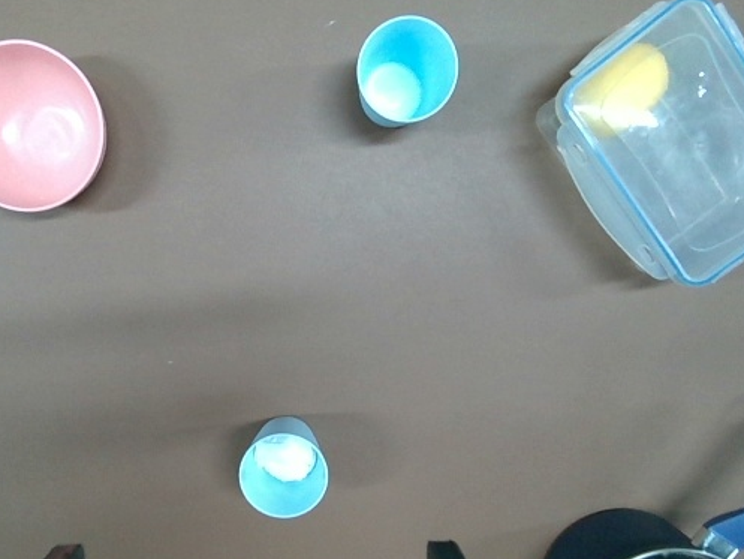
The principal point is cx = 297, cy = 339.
Q1. Relative to the camera, where is the blue cup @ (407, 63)? Axes are x forward, y right, z up; units are centimetres.
A1. 50.2, 9.7, 24.0

